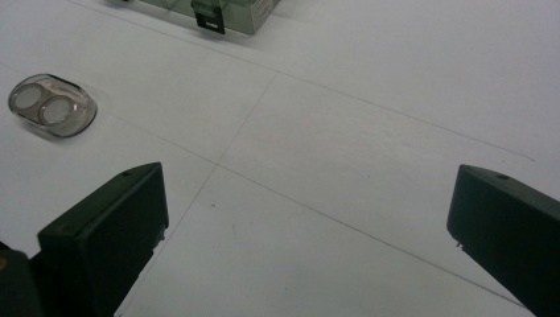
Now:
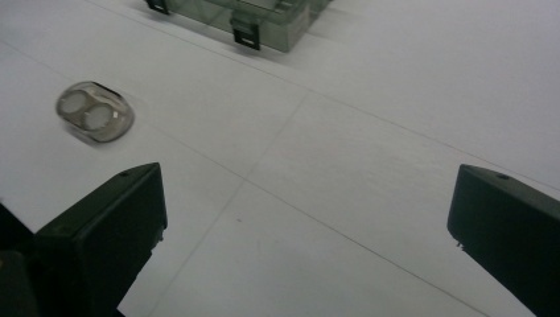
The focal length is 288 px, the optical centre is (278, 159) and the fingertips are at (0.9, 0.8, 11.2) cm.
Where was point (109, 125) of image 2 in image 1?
[69, 118]
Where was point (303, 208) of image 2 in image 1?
[276, 188]
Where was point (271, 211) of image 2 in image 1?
[245, 194]
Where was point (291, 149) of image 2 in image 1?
[261, 132]
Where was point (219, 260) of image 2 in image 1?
[195, 246]
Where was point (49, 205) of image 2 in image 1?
[9, 206]
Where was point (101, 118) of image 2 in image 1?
[59, 111]
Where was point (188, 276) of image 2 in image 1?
[164, 265]
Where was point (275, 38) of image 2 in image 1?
[239, 21]
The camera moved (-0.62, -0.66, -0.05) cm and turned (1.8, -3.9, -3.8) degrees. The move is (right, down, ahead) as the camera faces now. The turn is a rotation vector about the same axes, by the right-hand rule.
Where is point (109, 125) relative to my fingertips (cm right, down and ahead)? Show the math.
Match in image 1: (69, 118)
Lens distortion: small
With the camera's turn undone = (69, 118) rotated by (-1.8, 3.9, 3.8) degrees = (101, 116)
Disparity in y = 116 − 125 = -9 px, too small to triangulate
Depth by eye ≈ 21.8 cm
Right of the camera ≈ -13.0 cm
Down from the camera ≈ -2.6 cm
Offset = (right, down, depth) − fingertips = (-13.0, -2.6, 21.8) − (0.9, 0.8, 11.2) = (-13.9, -3.4, 10.6) cm
Between the fingers? no
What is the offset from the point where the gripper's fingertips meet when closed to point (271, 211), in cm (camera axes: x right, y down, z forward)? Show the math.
Match in image 1: (245, 194)
Lens distortion: small
With the camera's turn undone = (245, 194) rotated by (-1.8, 3.9, 3.8) degrees = (262, 201)
Disparity in y = 201 − 211 = -10 px
Pixels from centre = 201 − 159 = 42 px
Depth = (focal length × move down − pixels from centre × move ahead) ÷ disparity = (288 × (-0.66) − 42 × (-0.05)) ÷ (-10) = (-190.08 − (-2.1)) ÷ (-10) = -187.98 ÷ (-10) = 18.8 cm
Right of the camera = (x − centre x) × depth ÷ focal length = (271 − 278) × 18.8 ÷ 288 = -0.5 cm
Down from the camera = (y − centre y) × depth ÷ focal length = (211 − 159) × 18.8 ÷ 288 = 3.4 cm
Offset = (right, down, depth) − fingertips = (-0.5, 3.4, 18.8) − (0.9, 0.8, 11.2) = (-1.4, 2.6, 7.6) cm
Between the fingers? no
